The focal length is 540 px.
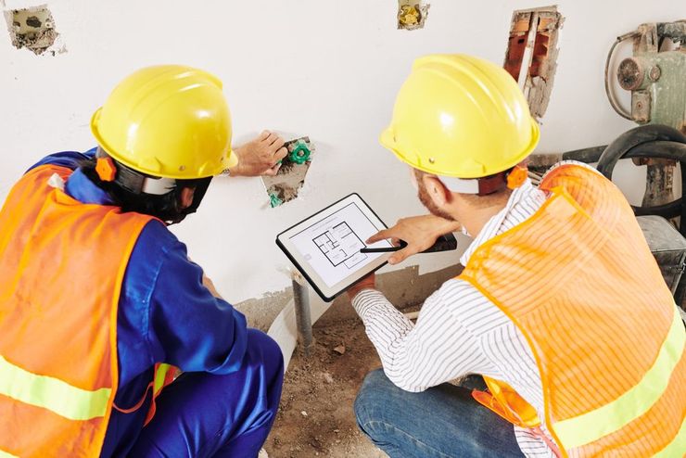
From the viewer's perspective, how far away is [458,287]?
3.34 feet

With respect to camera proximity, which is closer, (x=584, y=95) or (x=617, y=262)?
(x=617, y=262)

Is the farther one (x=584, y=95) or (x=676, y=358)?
(x=584, y=95)

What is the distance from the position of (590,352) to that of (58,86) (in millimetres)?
1318

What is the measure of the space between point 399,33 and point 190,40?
60cm

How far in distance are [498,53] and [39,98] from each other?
136 cm

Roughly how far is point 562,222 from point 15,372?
3.37 feet

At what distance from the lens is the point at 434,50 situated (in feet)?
5.42

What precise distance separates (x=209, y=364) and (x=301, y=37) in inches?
35.0

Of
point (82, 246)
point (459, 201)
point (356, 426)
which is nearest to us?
point (82, 246)

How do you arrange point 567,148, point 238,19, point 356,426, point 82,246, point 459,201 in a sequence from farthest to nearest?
1. point 567,148
2. point 356,426
3. point 238,19
4. point 459,201
5. point 82,246

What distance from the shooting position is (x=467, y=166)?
109 cm

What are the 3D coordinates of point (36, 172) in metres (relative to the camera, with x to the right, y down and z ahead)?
(-0.66, -0.12, 1.15)

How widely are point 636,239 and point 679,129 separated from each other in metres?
1.28

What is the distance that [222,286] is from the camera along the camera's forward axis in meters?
1.85

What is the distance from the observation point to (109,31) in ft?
4.22

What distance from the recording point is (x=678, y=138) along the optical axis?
1832mm

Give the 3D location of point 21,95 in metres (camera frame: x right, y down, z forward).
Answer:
(-0.77, -0.32, 1.29)

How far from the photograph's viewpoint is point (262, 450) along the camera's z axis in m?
1.68

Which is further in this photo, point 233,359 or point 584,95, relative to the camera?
point 584,95

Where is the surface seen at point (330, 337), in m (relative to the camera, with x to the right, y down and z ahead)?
(-0.05, 0.43, 2.12)

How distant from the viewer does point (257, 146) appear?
1.56m

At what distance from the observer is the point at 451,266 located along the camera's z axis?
227 cm
